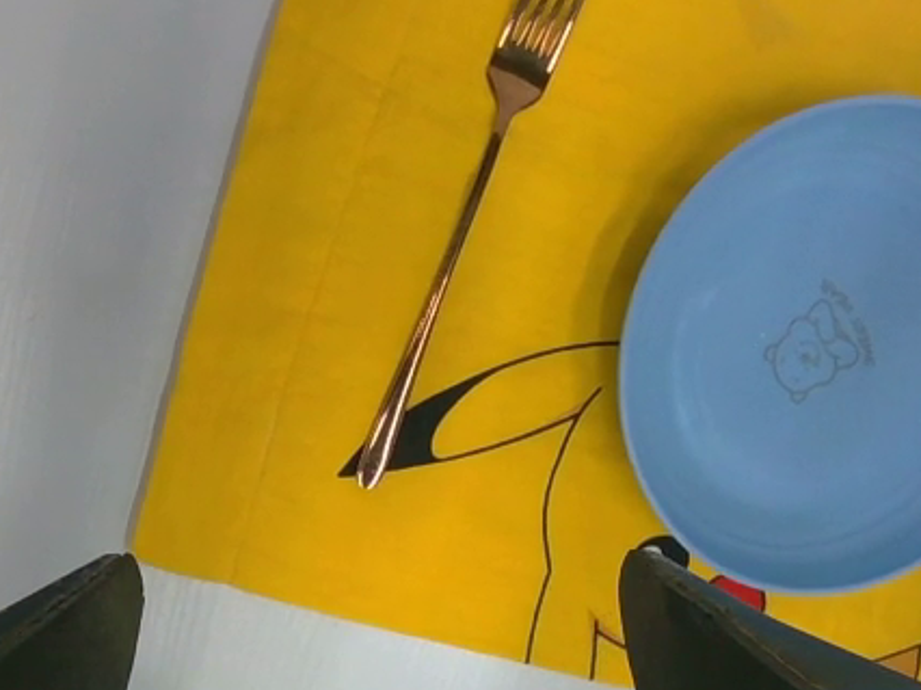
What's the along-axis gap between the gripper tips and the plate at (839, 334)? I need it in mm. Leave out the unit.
192
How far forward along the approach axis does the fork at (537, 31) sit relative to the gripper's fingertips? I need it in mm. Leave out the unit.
240
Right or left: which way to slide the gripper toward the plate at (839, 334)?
right
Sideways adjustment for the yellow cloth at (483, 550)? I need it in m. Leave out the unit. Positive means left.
-0.045
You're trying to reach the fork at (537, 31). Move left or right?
right
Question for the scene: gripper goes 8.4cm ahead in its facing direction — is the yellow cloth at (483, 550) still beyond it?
yes
